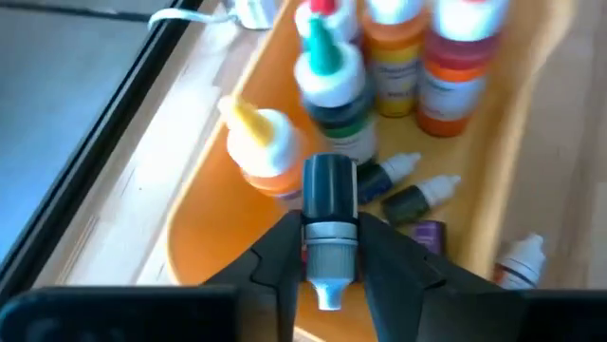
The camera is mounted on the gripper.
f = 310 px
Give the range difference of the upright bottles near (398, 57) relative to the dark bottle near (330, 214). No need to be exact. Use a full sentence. Taking the dark bottle near (330, 214) as the reference, the upright bottles near (398, 57) is farther away by 3 inches.
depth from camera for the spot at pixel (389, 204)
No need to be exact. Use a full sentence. In camera coordinates, the spot at pixel (389, 204) has a depth of 7 inches.
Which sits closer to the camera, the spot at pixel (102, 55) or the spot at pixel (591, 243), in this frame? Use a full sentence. Of the spot at pixel (591, 243) and the spot at pixel (102, 55), the one nearer the lens is the spot at pixel (591, 243).
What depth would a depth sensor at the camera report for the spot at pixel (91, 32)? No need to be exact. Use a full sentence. The range from the camera to the spot at pixel (91, 32) is 71 inches.
